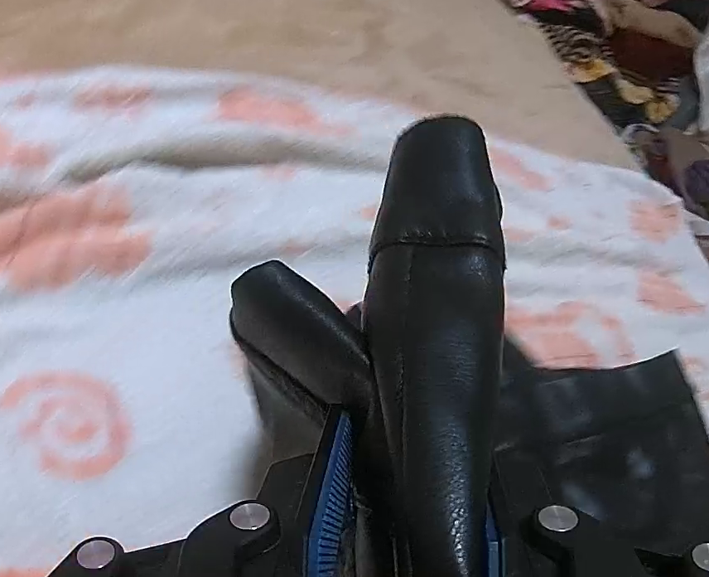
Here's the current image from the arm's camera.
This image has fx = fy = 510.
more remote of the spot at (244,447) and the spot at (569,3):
spot at (569,3)
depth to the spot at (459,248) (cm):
10.1
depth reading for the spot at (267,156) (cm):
40.1
